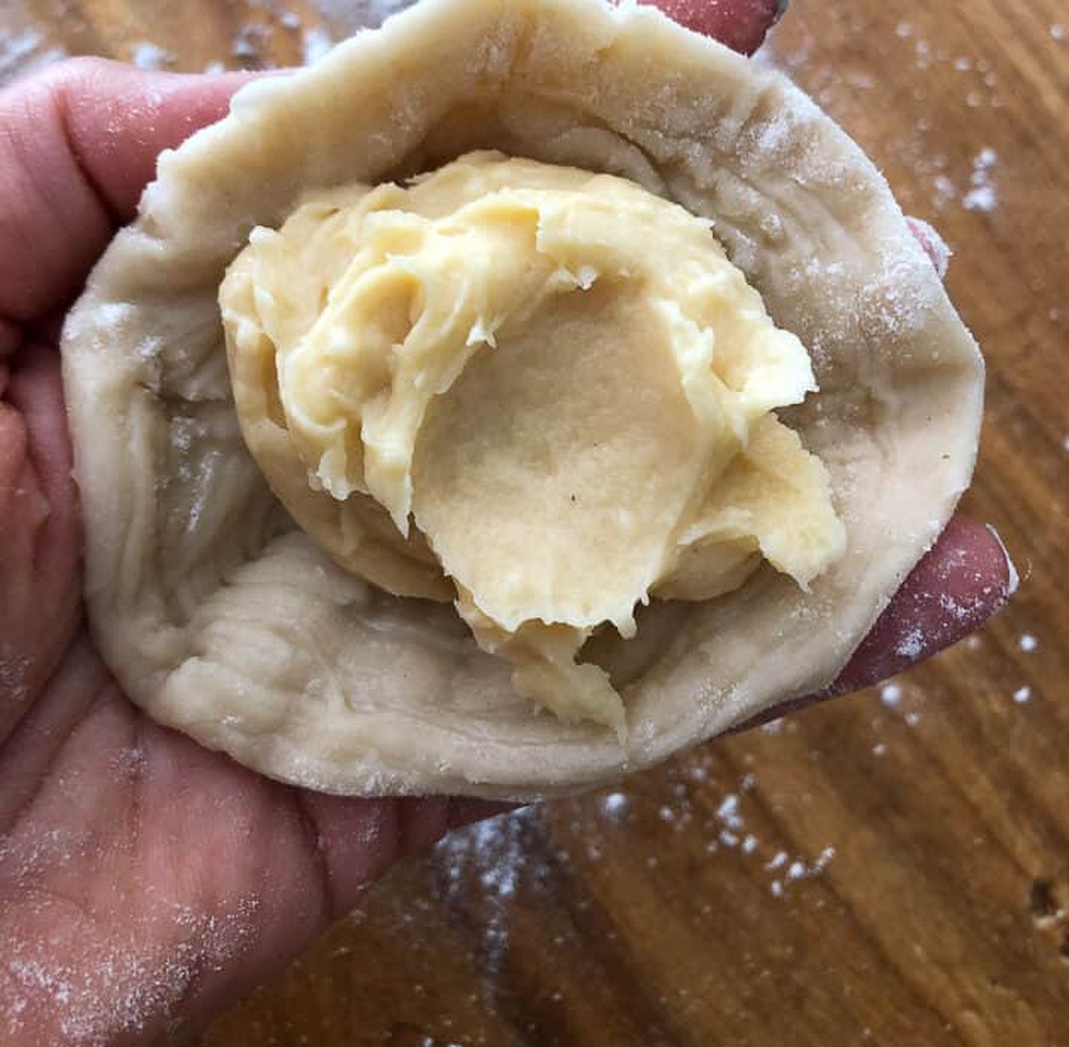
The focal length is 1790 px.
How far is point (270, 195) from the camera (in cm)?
15.3
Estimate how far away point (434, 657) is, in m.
0.162
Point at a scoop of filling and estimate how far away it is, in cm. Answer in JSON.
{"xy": [527, 407], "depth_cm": 15.2}
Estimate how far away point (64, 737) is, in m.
0.162
